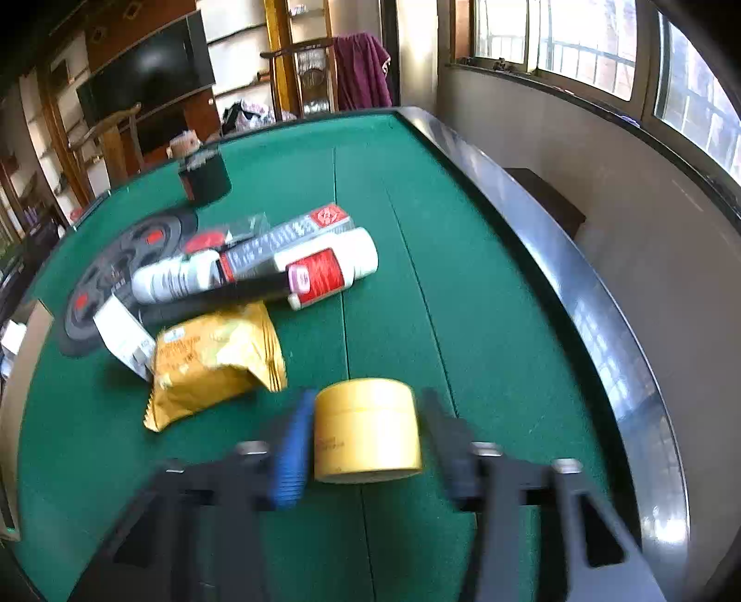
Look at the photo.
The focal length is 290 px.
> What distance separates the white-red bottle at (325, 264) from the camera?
About 15.4cm.
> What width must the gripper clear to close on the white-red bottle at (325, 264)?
About 3.5cm.
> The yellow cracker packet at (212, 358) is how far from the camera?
About 12.4cm.
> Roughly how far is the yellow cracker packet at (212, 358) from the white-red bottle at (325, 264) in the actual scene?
About 7.8cm.
